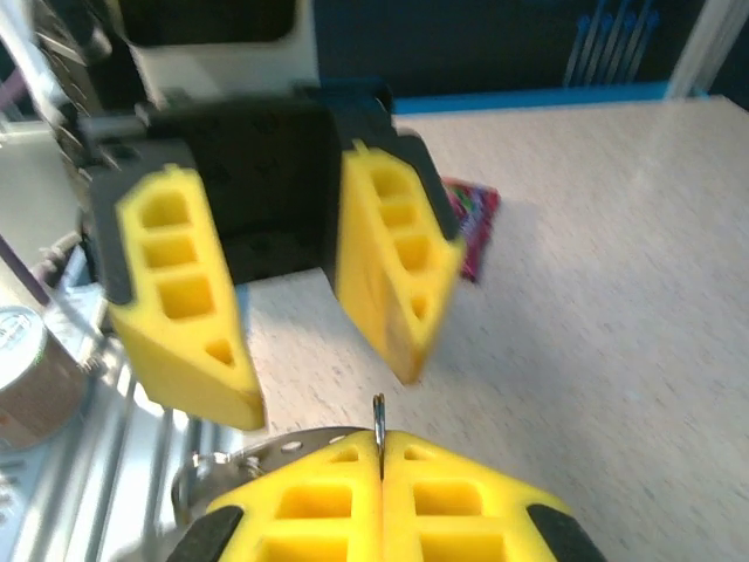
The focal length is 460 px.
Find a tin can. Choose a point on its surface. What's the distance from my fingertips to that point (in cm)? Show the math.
Where the fingertips would meet: pixel (383, 455), depth ≈ 9.3 cm
Tin can: pixel (42, 381), depth ≈ 28.4 cm
Ahead = object depth − fingertip depth = 28.4 − 9.3 = 19.1 cm
Right of the fingertips ≈ -21.0 cm
Down from the fingertips ≈ 2.5 cm
Straight-line distance = √(ahead² + right² + down²) = √(19.1² + (-21.0)² + 2.5²) = 28.5 cm
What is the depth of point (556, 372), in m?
0.349
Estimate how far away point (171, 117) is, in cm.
12.5
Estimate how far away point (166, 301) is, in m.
0.103
